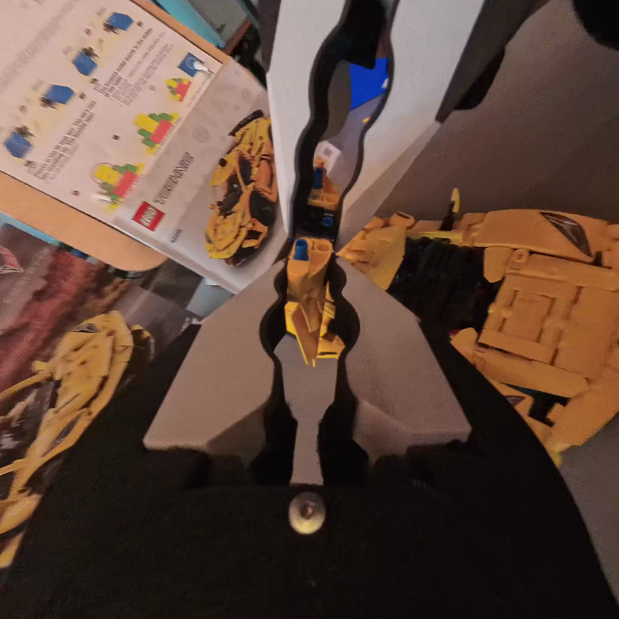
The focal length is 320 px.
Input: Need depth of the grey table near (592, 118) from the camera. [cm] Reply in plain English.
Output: From the viewpoint of this photo, the grey table near (592, 118) is 22.0 centimeters away.
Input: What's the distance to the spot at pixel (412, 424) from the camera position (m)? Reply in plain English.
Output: Along the camera's viewing axis, the spot at pixel (412, 424) is 0.068 meters out.
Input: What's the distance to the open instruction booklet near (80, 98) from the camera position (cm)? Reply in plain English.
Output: The open instruction booklet near (80, 98) lies at roughly 38.0 centimeters from the camera.
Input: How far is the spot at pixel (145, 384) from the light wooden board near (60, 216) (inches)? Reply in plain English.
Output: In the real scene, the spot at pixel (145, 384) and the light wooden board near (60, 216) are separated by 15.9 inches, point to point.
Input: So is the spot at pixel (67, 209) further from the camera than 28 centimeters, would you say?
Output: Yes.
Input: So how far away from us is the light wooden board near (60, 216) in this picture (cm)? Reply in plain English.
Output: From where the picture was taken, the light wooden board near (60, 216) is about 36.9 centimeters away.
